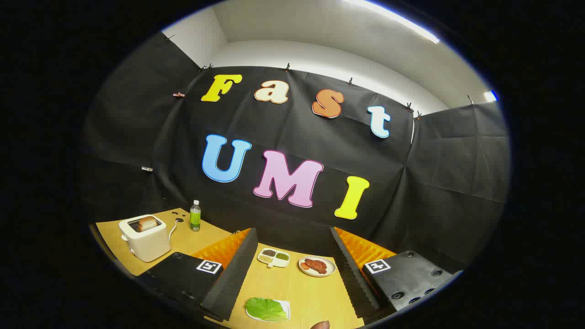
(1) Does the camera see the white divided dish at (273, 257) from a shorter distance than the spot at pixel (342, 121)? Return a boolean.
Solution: True
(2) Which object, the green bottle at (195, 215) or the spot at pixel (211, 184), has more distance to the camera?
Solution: The spot at pixel (211, 184)
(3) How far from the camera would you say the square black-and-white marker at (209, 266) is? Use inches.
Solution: Approx. 2.3 inches
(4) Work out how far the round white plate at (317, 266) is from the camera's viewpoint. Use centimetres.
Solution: Approx. 59.6 centimetres
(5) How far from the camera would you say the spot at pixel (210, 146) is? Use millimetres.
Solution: Approx. 854 millimetres
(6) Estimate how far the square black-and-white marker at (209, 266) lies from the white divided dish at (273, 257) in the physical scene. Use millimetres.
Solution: Approx. 728 millimetres
